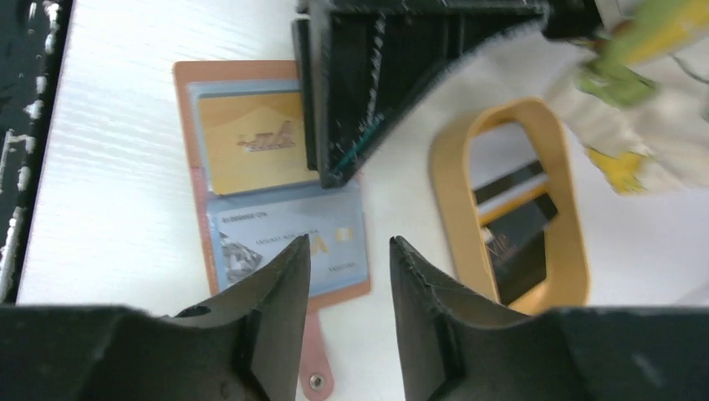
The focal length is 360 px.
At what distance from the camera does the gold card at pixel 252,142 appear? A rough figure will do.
It's about 21 centimeters away.

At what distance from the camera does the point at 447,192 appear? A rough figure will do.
It's about 25 centimeters away.

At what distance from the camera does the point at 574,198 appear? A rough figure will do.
It's about 28 centimeters away.

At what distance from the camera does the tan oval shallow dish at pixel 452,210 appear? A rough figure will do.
It's about 26 centimeters away.

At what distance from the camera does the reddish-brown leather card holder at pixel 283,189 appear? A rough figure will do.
It's about 22 centimeters away.

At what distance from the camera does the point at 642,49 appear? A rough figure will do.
It's about 14 centimeters away.

